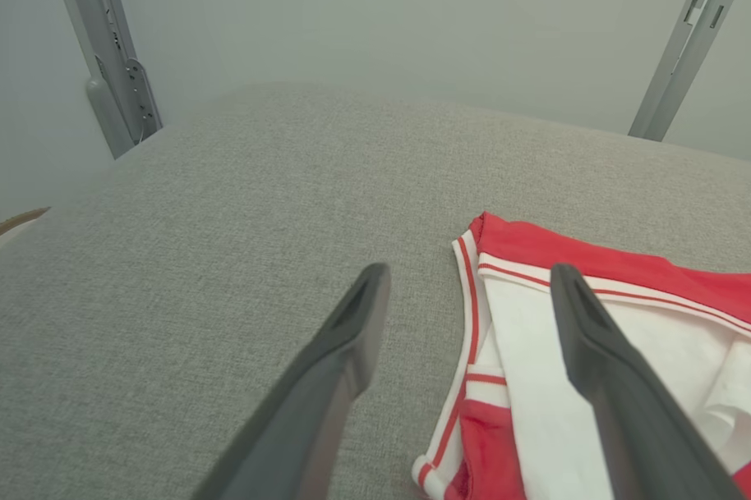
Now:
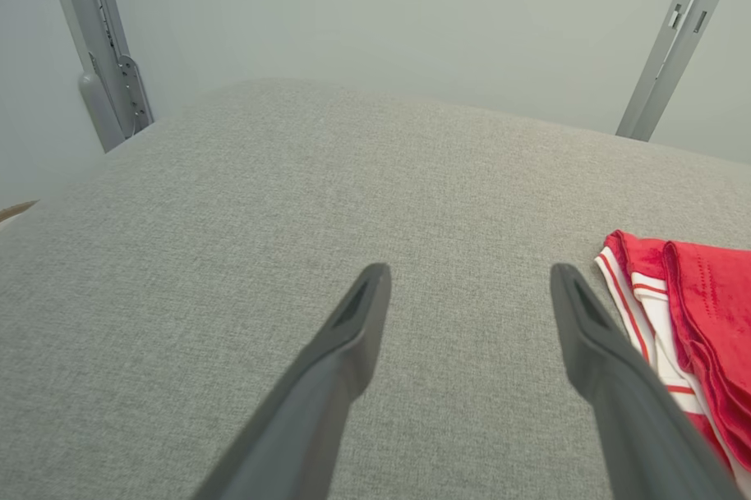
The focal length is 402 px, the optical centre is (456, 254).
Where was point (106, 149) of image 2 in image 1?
[114, 154]
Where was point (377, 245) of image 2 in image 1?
[388, 261]
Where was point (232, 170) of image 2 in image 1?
[237, 181]
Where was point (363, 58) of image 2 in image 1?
[371, 58]
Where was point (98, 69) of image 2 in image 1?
[105, 73]
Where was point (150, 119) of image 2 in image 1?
[159, 123]
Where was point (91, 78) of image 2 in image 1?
[98, 83]
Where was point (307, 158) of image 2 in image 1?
[315, 167]
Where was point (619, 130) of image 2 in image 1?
[632, 130]
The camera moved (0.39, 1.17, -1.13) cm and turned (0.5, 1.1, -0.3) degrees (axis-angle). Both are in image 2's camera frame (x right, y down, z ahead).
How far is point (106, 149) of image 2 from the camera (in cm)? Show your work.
In image 1: (114, 154)
Lens distortion: too large to triangulate
Depth by eye ≈ 70.0 cm
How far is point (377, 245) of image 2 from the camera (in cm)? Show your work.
In image 1: (388, 261)
Lens distortion: small
With the camera's turn undone = (388, 261) rotated by (-0.5, -1.1, 0.3) degrees = (380, 264)
Parallax in y = 264 - 245 = 19 px
Pixels from centre = 264 - 254 = 10 px
Depth = (focal length * move down - pixels from centre * move ahead) / parallax = (402 * 1.17 - 10 * (-1.13)) / 19 = (470.34 - (-11.3)) / 19 = 481.64 / 19 = 25.3 cm
